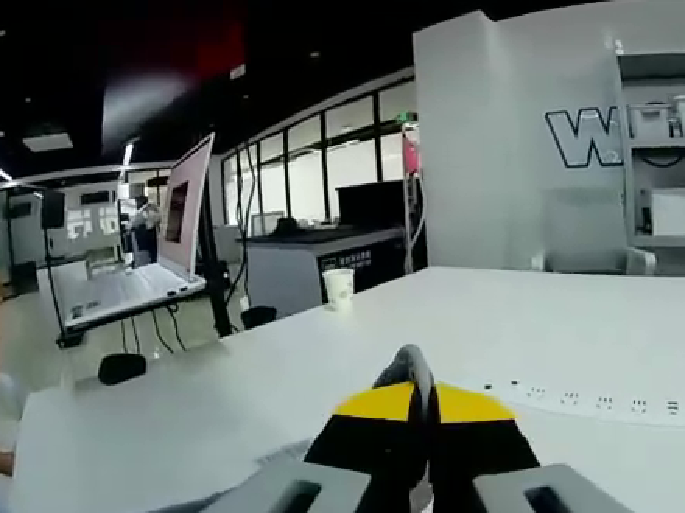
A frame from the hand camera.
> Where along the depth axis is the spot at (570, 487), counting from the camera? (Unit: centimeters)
4.2 cm
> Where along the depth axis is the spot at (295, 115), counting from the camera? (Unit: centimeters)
491.4 cm
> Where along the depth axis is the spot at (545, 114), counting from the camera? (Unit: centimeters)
198.9 cm
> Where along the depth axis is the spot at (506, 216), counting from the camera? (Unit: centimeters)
219.3 cm
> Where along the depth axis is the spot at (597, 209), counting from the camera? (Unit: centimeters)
133.0 cm
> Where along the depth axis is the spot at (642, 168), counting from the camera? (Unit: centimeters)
151.4 cm
